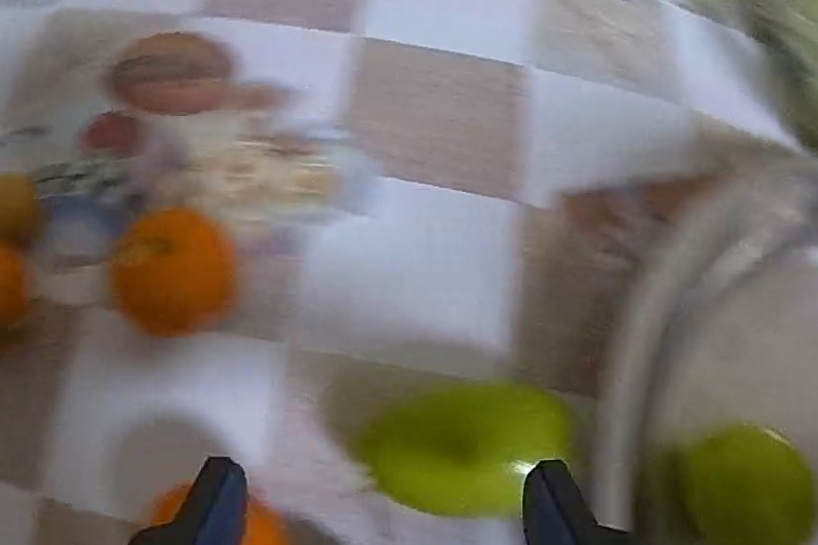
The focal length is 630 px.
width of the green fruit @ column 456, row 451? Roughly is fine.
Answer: 3 cm.
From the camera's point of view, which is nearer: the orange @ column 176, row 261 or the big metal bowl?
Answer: The orange.
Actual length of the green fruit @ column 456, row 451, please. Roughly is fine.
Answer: 6 cm.
